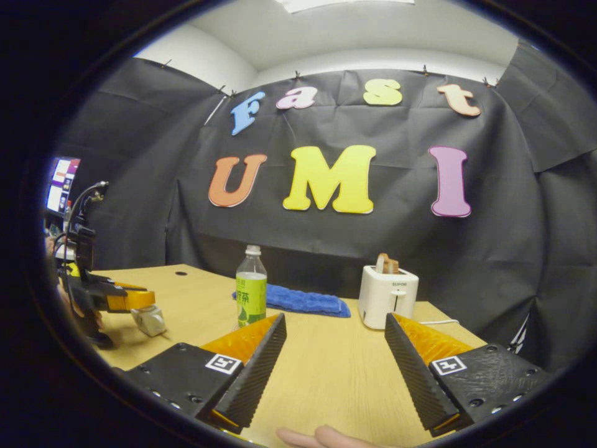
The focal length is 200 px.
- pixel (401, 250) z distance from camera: 569 millimetres
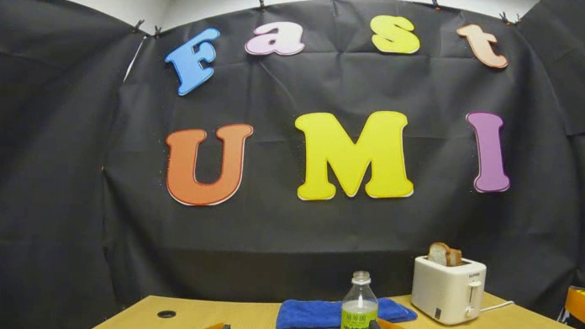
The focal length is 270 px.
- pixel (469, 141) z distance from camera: 718 millimetres
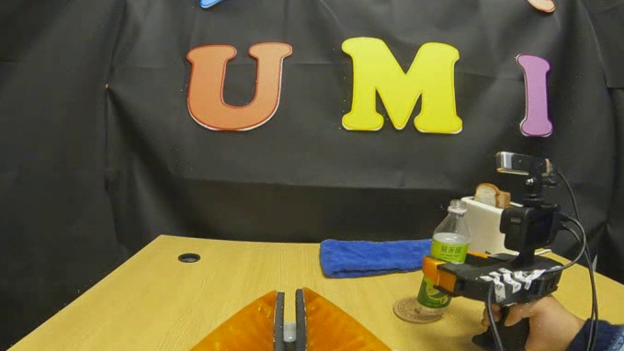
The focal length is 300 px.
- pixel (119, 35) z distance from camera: 717 millimetres
